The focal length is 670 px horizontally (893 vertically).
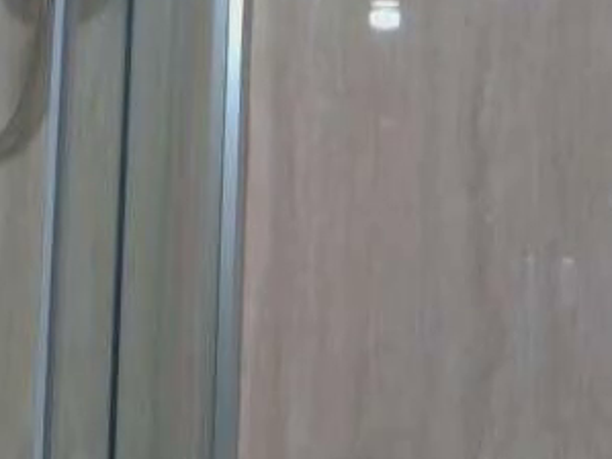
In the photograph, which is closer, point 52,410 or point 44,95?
point 52,410

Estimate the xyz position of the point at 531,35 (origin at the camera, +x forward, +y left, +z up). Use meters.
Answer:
(0.999, -0.334, 0.215)

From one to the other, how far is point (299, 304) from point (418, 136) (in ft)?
0.850

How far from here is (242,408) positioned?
96.8cm

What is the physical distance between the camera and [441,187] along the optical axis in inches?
38.98

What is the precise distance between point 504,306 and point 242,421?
15.81 inches

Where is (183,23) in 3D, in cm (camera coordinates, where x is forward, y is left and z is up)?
(87.0, 15.9, 19.6)

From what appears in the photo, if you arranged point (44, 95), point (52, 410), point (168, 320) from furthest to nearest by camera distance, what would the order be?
point (44, 95)
point (168, 320)
point (52, 410)

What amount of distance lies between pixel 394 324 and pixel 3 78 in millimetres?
677

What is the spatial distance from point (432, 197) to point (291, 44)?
0.920 feet

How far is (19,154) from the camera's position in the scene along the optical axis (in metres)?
1.055

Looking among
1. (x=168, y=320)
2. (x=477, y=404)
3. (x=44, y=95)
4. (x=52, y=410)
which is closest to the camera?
(x=52, y=410)

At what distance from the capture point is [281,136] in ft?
3.366

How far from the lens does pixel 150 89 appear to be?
72.5 cm

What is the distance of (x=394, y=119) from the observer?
1.010 meters

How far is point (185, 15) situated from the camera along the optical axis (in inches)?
34.66

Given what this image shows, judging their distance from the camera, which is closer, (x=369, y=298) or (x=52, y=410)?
(x=52, y=410)

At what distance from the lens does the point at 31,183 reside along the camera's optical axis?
1044 millimetres

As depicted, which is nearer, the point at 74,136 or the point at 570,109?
the point at 74,136

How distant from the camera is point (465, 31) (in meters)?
1.011

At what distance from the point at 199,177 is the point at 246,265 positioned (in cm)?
13.3

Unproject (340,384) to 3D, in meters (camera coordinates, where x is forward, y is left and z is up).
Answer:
(0.959, -0.048, -0.169)

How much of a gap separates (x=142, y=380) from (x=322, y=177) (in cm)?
40.7
